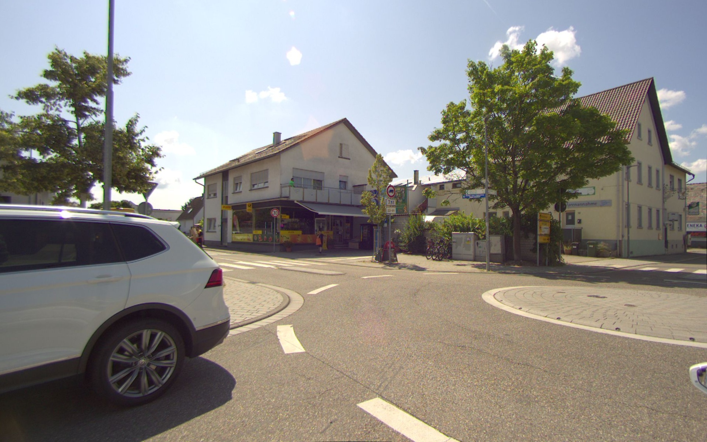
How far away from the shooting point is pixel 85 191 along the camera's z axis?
8311mm

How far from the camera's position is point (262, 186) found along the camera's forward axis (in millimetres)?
27680

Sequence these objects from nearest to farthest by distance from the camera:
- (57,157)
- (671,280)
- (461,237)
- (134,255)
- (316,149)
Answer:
(134,255)
(57,157)
(671,280)
(461,237)
(316,149)

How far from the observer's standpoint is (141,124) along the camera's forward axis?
7.38 meters

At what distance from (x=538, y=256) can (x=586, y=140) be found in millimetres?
5962

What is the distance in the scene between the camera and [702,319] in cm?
579

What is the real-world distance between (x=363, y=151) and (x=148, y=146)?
23746 mm

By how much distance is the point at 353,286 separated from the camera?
9.75m

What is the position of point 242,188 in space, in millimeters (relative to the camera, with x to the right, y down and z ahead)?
(-9489, -2782, 30226)

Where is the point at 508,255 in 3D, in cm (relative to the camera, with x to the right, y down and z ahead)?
(834, 164, 1988)

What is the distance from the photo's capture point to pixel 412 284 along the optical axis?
9.90 m

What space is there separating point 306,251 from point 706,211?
58947mm

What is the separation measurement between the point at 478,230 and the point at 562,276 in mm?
8156

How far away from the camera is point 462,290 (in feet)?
29.0

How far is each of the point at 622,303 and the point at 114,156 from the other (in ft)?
33.1

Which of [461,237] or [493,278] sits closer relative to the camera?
[493,278]

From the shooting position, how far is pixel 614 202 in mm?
26348

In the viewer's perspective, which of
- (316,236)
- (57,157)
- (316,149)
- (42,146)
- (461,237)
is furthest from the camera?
(316,149)

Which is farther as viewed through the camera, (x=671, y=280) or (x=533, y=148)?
(x=533, y=148)

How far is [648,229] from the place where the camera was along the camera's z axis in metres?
30.9

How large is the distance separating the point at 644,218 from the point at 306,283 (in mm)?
33031

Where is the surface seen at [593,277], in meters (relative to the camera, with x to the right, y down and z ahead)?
(7.98, 1.73, 12.16)
